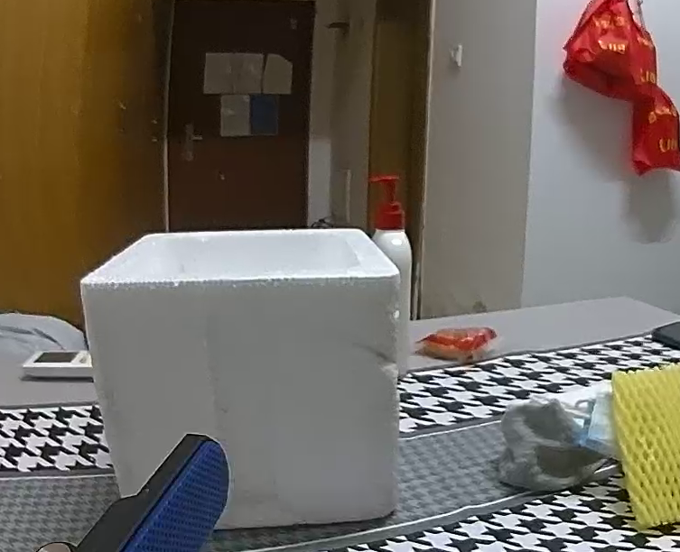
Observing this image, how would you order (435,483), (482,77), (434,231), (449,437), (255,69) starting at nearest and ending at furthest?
(435,483), (449,437), (482,77), (434,231), (255,69)

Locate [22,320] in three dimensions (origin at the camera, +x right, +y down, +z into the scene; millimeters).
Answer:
(-880, 118, 1340)

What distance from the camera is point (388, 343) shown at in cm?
30.5

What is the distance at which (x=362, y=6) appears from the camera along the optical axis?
3166 mm

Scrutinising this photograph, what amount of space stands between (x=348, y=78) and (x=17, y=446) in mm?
3436

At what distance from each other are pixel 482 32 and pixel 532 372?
1.565 meters

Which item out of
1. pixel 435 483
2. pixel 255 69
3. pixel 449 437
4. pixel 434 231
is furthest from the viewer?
pixel 255 69

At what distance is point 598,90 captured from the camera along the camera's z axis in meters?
1.489

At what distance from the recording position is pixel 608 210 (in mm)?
1635

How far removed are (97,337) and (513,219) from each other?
1.539m

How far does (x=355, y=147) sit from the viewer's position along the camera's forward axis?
335.5cm

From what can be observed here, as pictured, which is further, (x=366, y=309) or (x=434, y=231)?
(x=434, y=231)

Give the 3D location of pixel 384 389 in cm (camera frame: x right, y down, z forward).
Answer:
(2.4, 6.4, 31.0)

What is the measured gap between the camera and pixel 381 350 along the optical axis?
0.305 metres

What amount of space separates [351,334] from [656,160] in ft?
5.383

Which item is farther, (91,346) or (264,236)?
(264,236)

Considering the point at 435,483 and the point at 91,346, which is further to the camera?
the point at 435,483

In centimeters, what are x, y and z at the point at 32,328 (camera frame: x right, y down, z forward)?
(-82.7, 13.5, 131.5)

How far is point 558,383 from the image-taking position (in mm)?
516

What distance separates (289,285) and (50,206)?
1.344 meters

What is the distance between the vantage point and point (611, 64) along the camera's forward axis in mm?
1399

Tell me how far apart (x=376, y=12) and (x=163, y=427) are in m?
3.018

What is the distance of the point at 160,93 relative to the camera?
11.155ft
